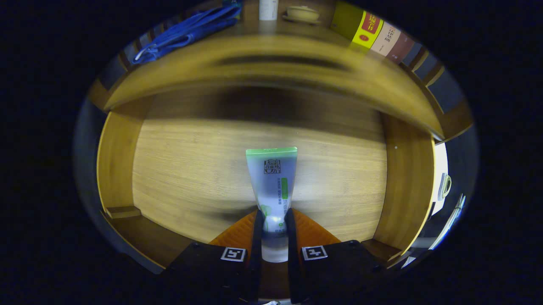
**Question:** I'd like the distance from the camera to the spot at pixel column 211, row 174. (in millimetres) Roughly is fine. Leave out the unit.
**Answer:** 156

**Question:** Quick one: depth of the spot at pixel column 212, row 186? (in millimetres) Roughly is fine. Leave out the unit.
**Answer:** 157

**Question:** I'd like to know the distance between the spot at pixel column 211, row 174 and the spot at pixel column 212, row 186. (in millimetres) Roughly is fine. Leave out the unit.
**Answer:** 17

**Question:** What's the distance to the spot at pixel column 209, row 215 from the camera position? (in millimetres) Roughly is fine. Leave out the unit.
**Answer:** 159

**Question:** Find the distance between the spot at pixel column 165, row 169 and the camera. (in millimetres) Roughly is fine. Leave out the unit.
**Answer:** 149

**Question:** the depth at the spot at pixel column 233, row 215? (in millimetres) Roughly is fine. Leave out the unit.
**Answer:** 162

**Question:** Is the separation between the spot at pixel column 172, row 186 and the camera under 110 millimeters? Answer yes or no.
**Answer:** no

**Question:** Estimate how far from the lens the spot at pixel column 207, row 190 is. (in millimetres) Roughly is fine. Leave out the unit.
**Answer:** 157

